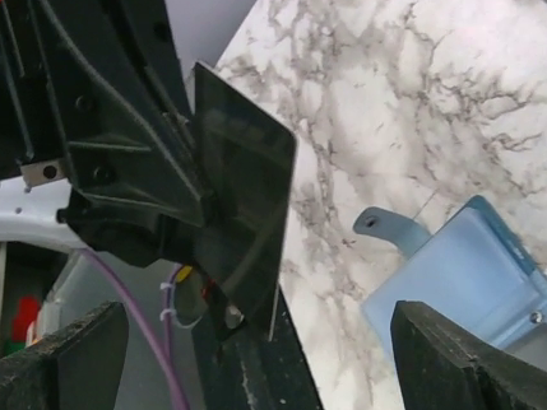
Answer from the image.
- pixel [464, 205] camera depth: 31.5 cm
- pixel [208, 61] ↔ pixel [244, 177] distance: 59.7 cm
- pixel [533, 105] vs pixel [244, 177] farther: pixel [533, 105]
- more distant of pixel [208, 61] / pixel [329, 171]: pixel [208, 61]
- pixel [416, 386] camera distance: 12.3 cm
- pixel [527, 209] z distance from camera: 29.3 cm
